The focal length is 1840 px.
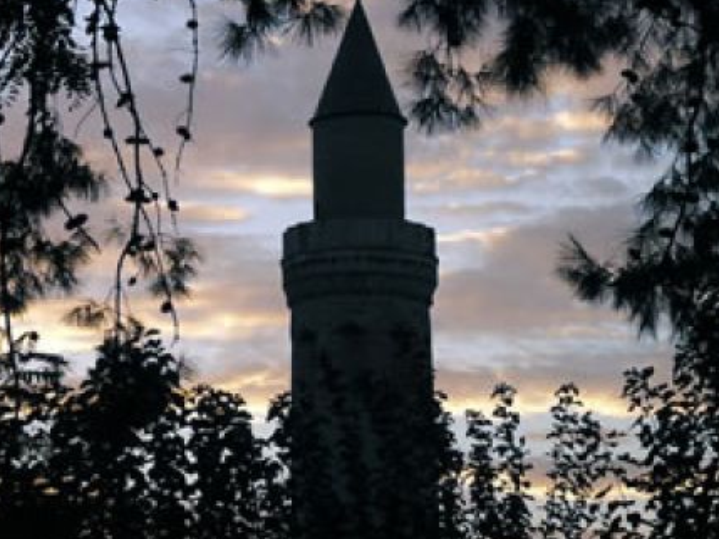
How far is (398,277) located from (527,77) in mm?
30368

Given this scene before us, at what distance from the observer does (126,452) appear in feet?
50.0

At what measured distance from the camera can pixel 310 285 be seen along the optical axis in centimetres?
4009

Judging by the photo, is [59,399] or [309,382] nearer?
[59,399]

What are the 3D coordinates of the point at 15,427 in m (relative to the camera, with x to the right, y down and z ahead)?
(-1.95, 0.90, 10.40)

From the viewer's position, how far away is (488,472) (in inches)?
690

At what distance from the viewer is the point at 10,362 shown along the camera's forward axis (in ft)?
21.5

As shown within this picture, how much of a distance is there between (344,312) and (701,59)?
31.5 metres

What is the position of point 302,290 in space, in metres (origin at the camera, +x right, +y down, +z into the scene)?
(-1.26, 0.46, 40.56)

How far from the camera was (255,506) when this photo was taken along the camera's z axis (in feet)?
56.6

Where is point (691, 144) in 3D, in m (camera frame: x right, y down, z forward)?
(1.45, -0.55, 8.06)

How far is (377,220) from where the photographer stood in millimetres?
38610

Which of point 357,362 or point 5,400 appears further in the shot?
point 357,362

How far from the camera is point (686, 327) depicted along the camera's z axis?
8.64 m

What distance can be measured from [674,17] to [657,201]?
100 cm

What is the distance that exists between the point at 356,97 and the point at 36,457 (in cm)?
2375

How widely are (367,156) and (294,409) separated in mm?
21532

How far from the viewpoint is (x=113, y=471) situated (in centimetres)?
1485

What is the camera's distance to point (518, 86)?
30.5ft

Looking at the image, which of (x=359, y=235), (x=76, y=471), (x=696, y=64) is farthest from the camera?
(x=359, y=235)

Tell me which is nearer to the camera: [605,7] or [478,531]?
[605,7]

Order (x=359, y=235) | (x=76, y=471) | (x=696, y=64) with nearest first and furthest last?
1. (x=696, y=64)
2. (x=76, y=471)
3. (x=359, y=235)

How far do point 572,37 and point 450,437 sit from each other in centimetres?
961
